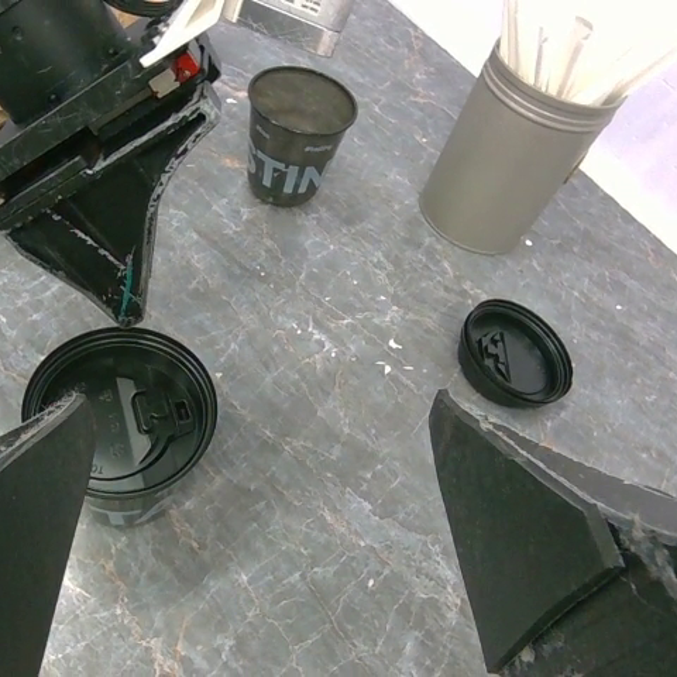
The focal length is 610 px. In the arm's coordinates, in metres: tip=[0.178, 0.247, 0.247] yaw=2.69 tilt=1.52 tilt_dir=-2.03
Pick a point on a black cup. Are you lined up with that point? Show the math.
Black cup: pixel (302, 105)
Going straight down, the gripper lands at: (187, 620)
Offset right in the image ≈ 0.058 m
Offset up in the image ≈ 0.393 m
Image right, in the arm's axes = (cos(yaw), sin(yaw)) = (cos(2.69), sin(2.69)) = (-0.900, 0.436)
Image up, in the arm's axes = (-sin(yaw), cos(yaw)) = (-0.436, -0.900)
Move = offset right × image right + offset up × image up = 0.058 × (-0.900, 0.436) + 0.393 × (-0.436, -0.900) = (-0.224, -0.328) m
Goal = tip + move = (0.178, 0.247) + (-0.224, -0.328) = (-0.046, -0.081) m
Distance to move = √((-0.224)² + (-0.328)²) = 0.397 m
Lined up (within 0.02 m)? 0.397 ≥ 0.02, so no
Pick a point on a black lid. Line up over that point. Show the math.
Black lid: pixel (514, 356)
Going straight down, the gripper lands at: (187, 620)
Offset right in the image ≈ 0.240 m
Offset up in the image ≈ 0.202 m
Image right, in the arm's axes = (cos(yaw), sin(yaw)) = (cos(2.69), sin(2.69)) = (-0.900, 0.436)
Image up, in the arm's axes = (-sin(yaw), cos(yaw)) = (-0.436, -0.900)
Move = offset right × image right + offset up × image up = 0.240 × (-0.900, 0.436) + 0.202 × (-0.436, -0.900) = (-0.304, -0.077) m
Goal = tip + move = (0.178, 0.247) + (-0.304, -0.077) = (-0.126, 0.170) m
Distance to move = √((-0.304)² + (-0.077)²) = 0.314 m
Already lined up (within 0.02 m)? 0.314 ≥ 0.02, so no
